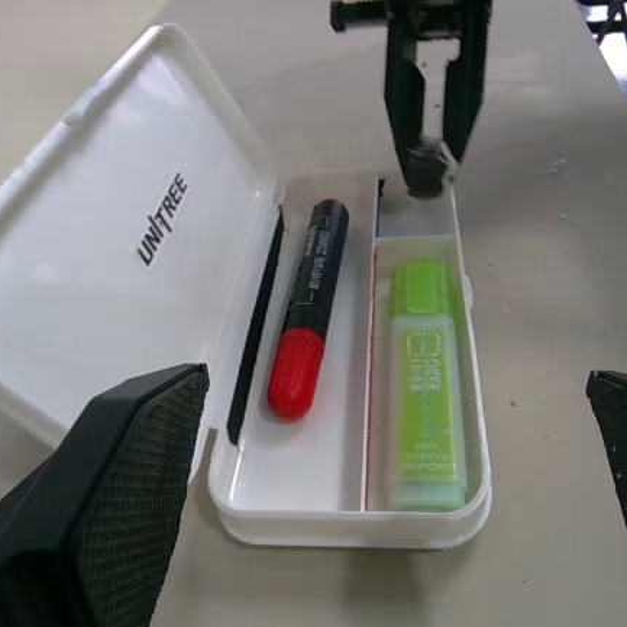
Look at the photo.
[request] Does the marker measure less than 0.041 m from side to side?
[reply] Yep.
